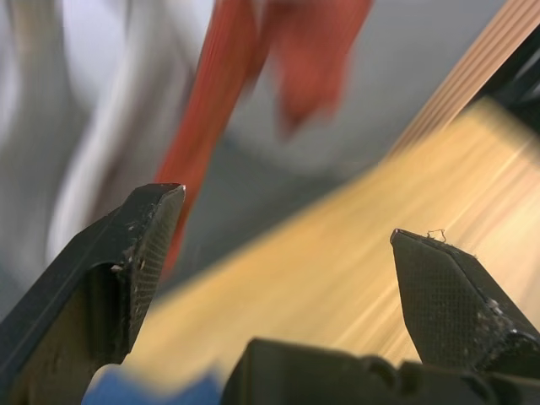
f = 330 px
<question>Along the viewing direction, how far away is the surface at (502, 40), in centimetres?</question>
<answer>around 38.0cm</answer>
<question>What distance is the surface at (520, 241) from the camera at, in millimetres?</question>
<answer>around 360mm</answer>
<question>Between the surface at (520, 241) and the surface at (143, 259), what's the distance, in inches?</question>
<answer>around 16.5in</answer>
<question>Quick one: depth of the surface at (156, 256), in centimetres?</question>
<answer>around 7.8cm</answer>
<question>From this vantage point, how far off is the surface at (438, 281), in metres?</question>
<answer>around 0.082m</answer>
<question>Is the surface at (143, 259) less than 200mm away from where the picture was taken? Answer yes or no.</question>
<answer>yes</answer>
